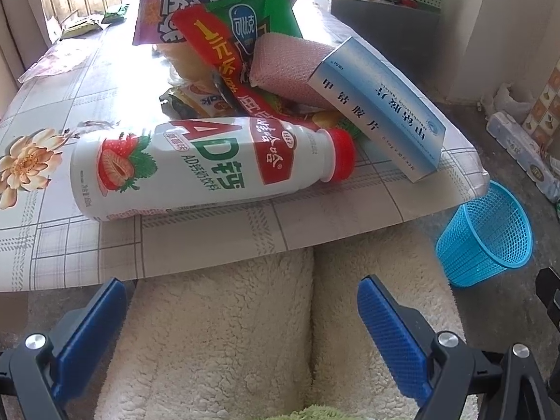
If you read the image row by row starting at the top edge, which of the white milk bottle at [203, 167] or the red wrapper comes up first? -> the red wrapper
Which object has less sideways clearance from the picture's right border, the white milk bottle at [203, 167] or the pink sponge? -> the pink sponge
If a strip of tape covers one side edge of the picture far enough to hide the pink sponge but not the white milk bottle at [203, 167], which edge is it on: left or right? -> right
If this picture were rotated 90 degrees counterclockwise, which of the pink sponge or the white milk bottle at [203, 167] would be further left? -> the pink sponge
